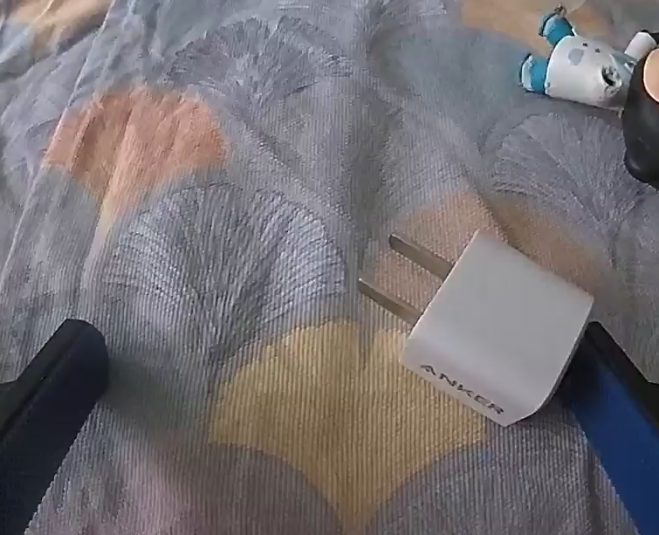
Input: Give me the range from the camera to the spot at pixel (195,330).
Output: 0.12 m
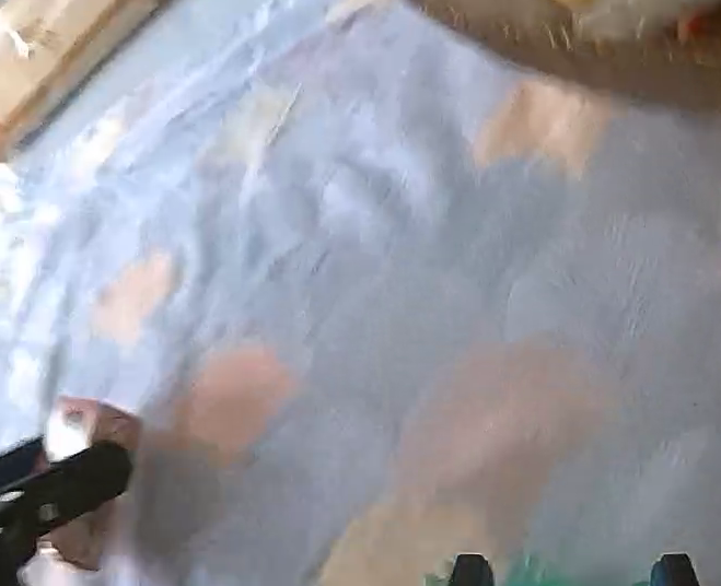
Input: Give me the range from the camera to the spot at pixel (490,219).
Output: 0.20 m
